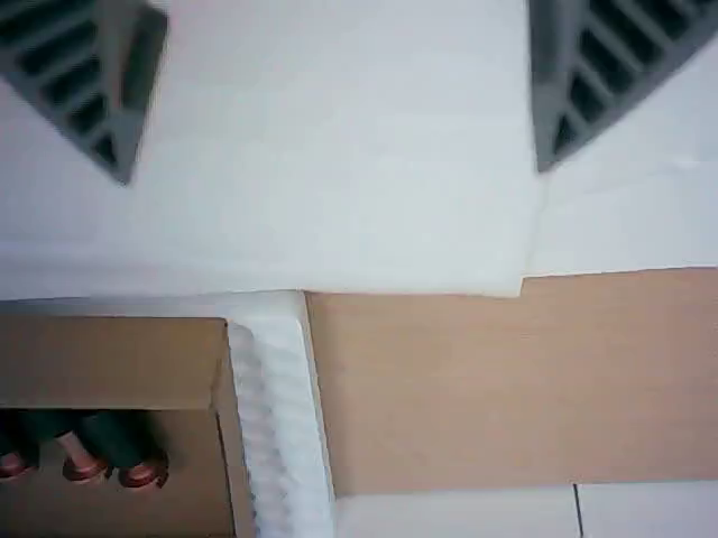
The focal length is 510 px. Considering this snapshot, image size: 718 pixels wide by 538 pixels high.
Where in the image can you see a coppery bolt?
(139, 473)

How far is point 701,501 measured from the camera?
0.843 feet

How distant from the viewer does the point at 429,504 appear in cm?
27.0

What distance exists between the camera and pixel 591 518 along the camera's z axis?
25.7cm

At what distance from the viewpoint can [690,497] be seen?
259 millimetres

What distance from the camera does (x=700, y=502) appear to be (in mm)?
256
